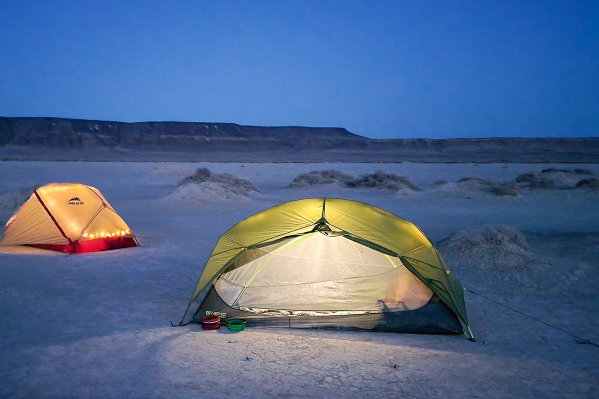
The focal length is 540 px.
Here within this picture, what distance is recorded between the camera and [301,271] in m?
7.97

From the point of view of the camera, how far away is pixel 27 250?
10582 mm

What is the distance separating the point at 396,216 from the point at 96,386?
4.36 metres

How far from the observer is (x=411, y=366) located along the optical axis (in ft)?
17.7

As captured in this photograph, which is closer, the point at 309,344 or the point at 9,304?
the point at 309,344

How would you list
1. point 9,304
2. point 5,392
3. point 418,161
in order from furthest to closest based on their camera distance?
1. point 418,161
2. point 9,304
3. point 5,392

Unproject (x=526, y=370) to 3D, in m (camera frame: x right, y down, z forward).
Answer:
(2.25, 1.70, 5.37)

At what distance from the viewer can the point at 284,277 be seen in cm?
778

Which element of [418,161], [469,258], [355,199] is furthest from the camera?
[418,161]

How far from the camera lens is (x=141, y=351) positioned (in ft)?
18.5

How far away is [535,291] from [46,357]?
274 inches

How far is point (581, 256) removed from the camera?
10437 mm

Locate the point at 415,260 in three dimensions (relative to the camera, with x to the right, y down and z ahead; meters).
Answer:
(1.44, 0.75, 6.65)

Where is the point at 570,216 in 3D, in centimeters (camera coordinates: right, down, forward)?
(876, 54, 1741)

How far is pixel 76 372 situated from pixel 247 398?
1.75m

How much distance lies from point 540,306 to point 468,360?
261 centimetres

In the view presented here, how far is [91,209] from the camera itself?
10.9m

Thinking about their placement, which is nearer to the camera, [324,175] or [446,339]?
[446,339]

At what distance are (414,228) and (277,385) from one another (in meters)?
3.18

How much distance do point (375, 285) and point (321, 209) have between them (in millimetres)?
1364

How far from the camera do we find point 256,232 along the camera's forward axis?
7132 mm

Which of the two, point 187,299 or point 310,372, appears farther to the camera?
point 187,299

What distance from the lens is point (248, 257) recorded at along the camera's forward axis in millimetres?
7806
